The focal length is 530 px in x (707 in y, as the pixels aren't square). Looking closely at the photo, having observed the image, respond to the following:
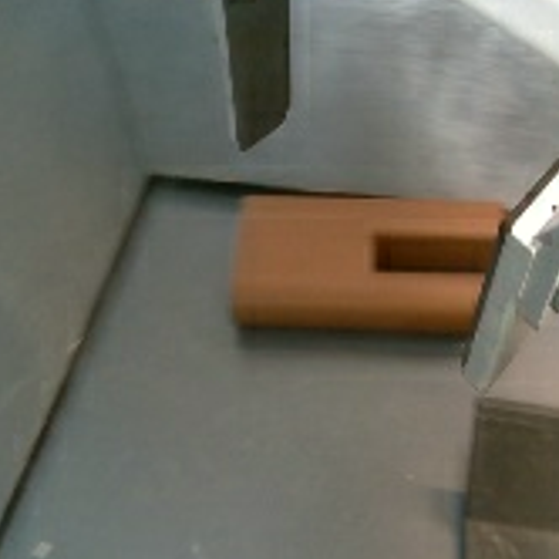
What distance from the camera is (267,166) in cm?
33.9

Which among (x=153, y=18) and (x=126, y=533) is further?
(x=153, y=18)

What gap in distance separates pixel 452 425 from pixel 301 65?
0.187 metres

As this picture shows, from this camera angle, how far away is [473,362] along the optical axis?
0.133 meters

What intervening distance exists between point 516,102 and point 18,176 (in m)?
0.281

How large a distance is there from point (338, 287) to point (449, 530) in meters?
0.105

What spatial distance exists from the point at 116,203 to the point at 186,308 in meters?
0.071

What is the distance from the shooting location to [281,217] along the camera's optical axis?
0.304 meters

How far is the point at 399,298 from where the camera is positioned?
0.268m

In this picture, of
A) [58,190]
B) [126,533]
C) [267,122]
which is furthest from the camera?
[58,190]

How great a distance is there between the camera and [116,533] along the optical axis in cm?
24.2

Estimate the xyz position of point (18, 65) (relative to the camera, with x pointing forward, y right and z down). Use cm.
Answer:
(31.4, -14.5, -8.9)

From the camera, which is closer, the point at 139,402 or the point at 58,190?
the point at 139,402

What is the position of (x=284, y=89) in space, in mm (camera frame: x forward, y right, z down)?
(185, 2, -49)

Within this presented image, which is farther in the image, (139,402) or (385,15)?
(385,15)

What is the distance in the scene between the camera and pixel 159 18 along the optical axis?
35.3 cm

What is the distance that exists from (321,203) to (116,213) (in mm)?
125

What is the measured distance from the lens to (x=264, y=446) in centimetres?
25.7

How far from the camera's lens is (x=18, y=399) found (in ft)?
0.867

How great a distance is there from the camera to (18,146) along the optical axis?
300 millimetres

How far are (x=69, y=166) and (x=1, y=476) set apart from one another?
0.136 metres

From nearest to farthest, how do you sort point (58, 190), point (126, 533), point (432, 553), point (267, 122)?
point (267, 122)
point (432, 553)
point (126, 533)
point (58, 190)

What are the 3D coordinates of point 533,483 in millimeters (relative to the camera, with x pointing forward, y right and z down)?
(212, 108, 65)
